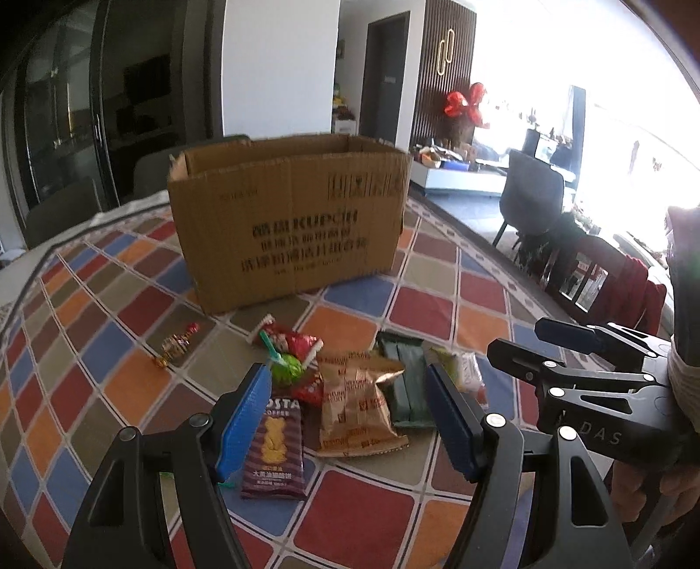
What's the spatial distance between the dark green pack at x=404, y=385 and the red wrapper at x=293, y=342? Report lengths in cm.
Approximately 10.1 centimetres.
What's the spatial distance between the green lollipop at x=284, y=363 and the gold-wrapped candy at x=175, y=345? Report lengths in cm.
Approximately 11.3 centimetres.
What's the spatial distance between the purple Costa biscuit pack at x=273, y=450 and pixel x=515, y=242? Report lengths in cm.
Approximately 248.9 centimetres.
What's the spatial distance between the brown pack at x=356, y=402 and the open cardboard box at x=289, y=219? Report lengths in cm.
Approximately 16.3 centimetres.
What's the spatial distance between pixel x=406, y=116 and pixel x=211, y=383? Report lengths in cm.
Approximately 285.8 centimetres.
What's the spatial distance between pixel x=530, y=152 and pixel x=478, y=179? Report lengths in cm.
Approximately 129.9 centimetres.
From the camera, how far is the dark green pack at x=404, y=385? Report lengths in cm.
Approximately 20.4 centimetres.
